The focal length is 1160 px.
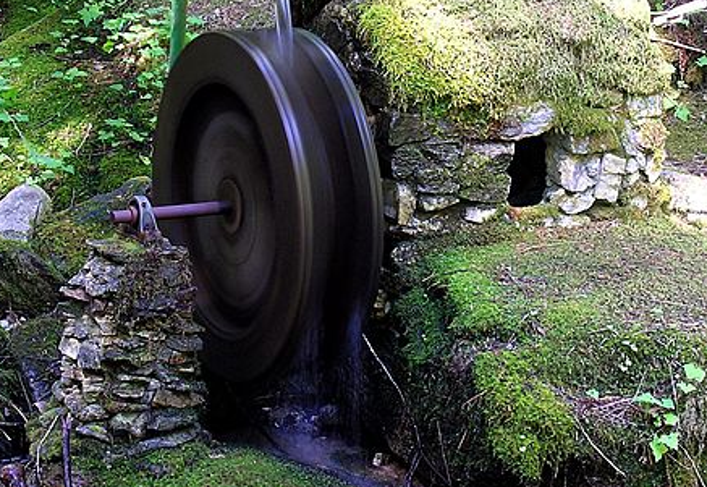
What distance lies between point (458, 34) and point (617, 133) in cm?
75

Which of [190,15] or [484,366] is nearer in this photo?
[484,366]

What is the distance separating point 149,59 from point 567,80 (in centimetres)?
369

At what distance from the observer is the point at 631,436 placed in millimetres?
3524

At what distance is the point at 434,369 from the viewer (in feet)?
13.0

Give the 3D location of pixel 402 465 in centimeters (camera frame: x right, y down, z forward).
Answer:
(18, 79, 419)

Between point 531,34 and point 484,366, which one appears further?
point 531,34

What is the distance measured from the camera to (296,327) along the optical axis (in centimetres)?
437

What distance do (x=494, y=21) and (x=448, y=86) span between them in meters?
0.35

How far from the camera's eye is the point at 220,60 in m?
4.66

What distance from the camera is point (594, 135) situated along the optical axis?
4.45 m

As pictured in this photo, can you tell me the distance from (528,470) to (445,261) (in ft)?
3.04

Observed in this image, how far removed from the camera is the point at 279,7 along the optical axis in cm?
473

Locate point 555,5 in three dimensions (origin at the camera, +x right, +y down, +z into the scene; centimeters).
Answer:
(80, -94, 447)

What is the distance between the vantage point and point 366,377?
445 centimetres

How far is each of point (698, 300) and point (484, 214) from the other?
905mm

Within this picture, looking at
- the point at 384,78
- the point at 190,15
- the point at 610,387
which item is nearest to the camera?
the point at 610,387

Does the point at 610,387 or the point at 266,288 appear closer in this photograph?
the point at 610,387

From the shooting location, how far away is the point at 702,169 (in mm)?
6487

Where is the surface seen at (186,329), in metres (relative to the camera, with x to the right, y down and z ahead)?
(-0.60, 0.31, 4.23)

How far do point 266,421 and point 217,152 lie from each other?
114cm

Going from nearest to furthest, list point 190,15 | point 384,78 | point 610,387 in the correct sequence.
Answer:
1. point 610,387
2. point 384,78
3. point 190,15

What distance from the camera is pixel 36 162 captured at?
664 centimetres
